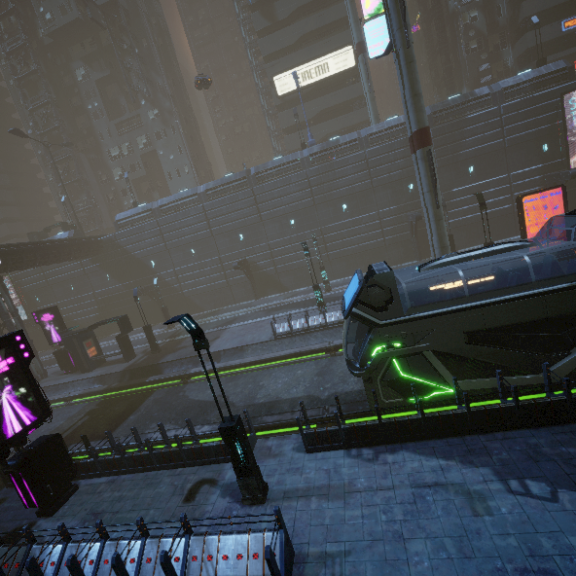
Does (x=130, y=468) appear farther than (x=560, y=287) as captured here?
Yes

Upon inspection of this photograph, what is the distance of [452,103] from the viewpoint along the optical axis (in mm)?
29210

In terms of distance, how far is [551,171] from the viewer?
2874 centimetres

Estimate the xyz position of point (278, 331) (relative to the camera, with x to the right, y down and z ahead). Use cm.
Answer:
(-64, 298, 2128)

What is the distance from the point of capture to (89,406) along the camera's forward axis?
21583mm

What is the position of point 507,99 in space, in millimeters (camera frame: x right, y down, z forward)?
(19745, -16933, 28392)

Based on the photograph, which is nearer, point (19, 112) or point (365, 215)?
point (365, 215)

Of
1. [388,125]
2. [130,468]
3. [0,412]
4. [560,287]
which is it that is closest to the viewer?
[560,287]

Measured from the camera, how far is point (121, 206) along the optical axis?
51591mm

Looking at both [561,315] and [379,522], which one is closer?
[379,522]

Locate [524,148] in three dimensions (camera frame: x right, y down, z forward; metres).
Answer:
(21.62, -12.73, 28.76)

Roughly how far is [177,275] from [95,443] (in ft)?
81.1

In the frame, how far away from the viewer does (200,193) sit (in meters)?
34.8

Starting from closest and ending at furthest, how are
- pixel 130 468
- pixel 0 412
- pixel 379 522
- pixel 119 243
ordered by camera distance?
pixel 379 522, pixel 0 412, pixel 130 468, pixel 119 243

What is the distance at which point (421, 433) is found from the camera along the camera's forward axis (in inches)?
354

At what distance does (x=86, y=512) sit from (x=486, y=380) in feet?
44.5

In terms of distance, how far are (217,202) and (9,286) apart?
32.0 m

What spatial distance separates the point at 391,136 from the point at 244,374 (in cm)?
2641

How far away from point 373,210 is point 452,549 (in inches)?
1165

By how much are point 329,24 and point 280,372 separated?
43.3 meters

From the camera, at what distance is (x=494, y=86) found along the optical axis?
94.4ft

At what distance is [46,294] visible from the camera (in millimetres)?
41155

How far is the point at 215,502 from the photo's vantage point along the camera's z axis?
8873 millimetres
